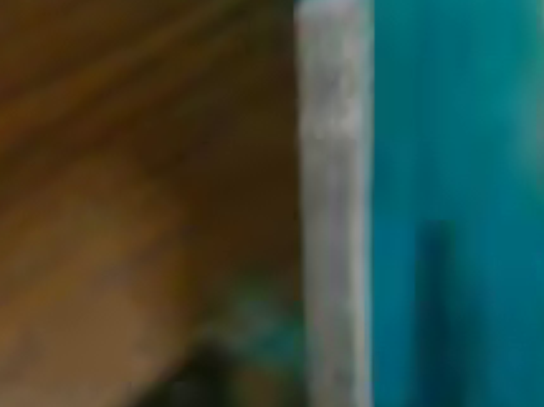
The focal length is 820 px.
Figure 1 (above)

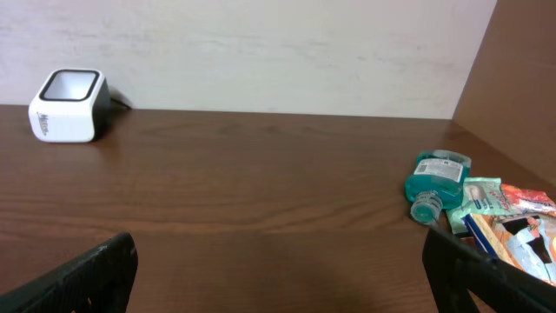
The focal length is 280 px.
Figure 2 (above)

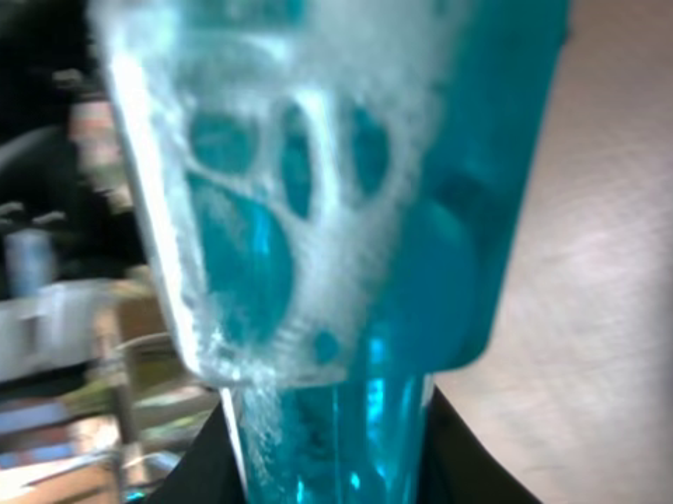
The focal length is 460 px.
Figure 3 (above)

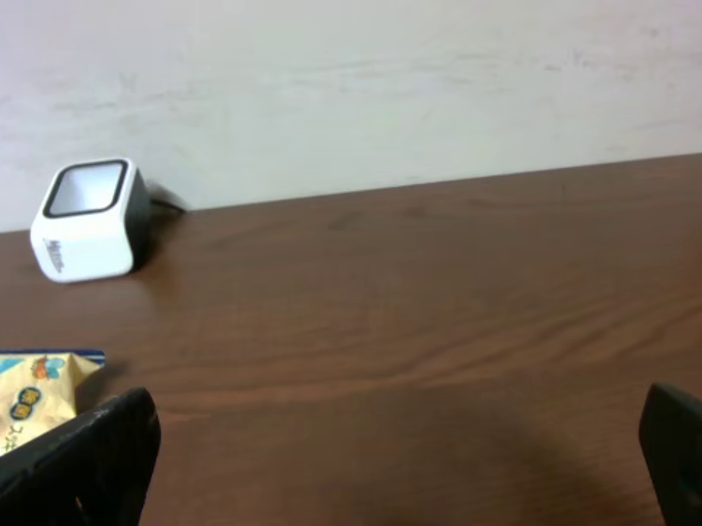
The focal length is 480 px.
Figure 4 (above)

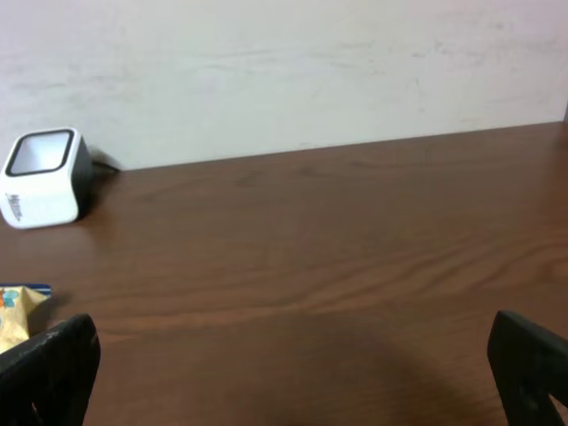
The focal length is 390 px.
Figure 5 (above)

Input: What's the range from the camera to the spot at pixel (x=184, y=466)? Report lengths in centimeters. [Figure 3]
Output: 6.2 cm
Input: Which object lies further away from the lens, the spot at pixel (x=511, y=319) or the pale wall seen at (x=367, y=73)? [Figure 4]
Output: The pale wall seen at (x=367, y=73)
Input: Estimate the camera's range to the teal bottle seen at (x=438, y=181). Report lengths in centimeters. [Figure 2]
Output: 38.1 cm
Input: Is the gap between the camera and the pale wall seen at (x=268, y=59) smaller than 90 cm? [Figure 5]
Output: Yes
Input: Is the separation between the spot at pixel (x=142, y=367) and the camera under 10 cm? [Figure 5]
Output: No
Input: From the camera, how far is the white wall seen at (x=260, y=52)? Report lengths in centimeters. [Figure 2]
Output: 55.3 cm
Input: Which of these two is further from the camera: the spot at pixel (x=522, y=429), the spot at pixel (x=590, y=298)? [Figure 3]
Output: The spot at pixel (x=522, y=429)
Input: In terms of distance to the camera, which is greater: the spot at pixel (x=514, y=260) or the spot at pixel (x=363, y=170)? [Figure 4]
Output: The spot at pixel (x=363, y=170)
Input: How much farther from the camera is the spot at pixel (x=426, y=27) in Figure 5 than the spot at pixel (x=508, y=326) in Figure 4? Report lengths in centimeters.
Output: 16.8 cm
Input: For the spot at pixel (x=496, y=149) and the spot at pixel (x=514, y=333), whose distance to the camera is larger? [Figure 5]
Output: The spot at pixel (x=496, y=149)
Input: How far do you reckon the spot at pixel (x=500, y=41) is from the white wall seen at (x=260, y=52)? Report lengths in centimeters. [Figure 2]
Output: 47.7 cm
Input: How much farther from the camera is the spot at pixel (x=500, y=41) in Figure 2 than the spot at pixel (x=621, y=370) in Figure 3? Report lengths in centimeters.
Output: 39.4 cm
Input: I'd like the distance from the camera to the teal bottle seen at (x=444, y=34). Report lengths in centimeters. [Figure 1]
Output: 7.4 cm
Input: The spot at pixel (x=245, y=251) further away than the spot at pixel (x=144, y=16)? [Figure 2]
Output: No
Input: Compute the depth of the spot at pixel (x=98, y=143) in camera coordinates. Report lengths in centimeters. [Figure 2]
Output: 45.5 cm
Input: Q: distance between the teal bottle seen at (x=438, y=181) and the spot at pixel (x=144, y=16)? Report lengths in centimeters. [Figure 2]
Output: 54.7 cm
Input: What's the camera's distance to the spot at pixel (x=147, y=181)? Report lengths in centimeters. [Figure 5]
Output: 55.3 cm
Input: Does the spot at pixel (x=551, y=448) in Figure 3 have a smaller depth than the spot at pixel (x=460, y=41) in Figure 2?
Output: Yes
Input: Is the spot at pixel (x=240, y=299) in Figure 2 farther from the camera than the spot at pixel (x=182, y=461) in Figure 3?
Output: Yes
